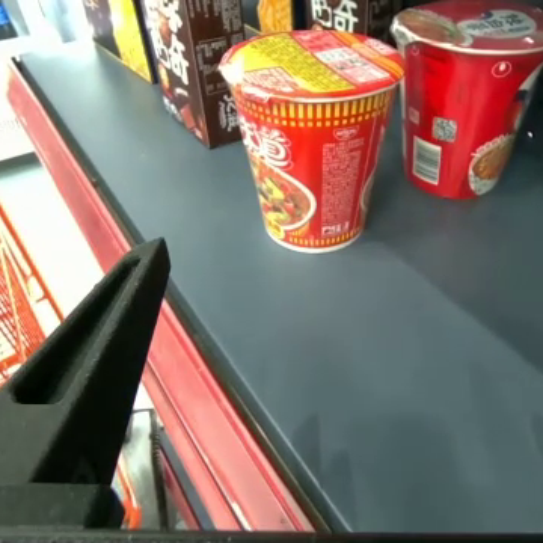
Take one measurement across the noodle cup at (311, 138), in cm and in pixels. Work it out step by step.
True span ≈ 13.0 cm
Edge pixels: (311, 30), (311, 251)
Apparent span = 251 - 30 = 221 px
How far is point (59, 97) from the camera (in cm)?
47.1
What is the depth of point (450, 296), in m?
0.29
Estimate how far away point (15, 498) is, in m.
0.06
